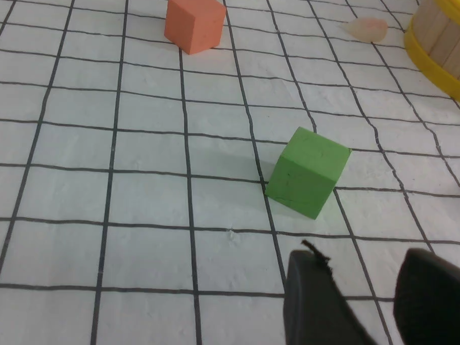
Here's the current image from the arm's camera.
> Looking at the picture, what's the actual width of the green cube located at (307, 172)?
Approximately 3.6 centimeters
